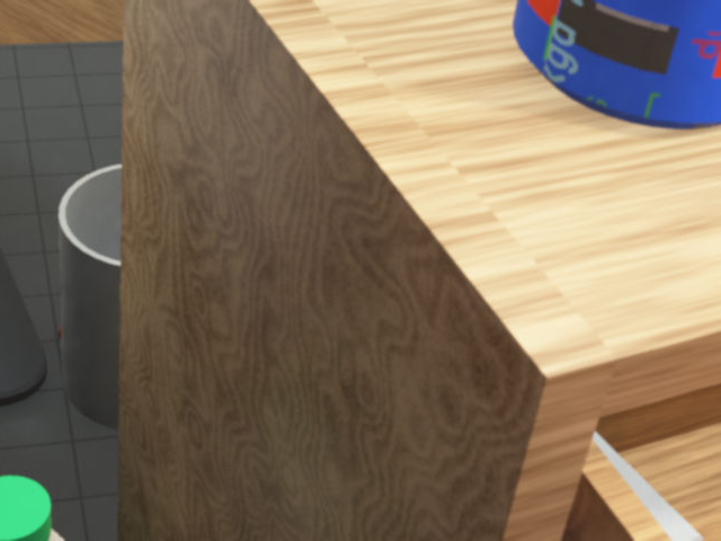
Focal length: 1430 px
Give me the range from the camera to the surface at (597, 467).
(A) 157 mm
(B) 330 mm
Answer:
(B)
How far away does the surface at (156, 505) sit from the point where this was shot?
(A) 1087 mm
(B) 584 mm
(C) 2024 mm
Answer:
(B)
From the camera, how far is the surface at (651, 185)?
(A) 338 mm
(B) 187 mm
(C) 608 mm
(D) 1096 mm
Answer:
(A)
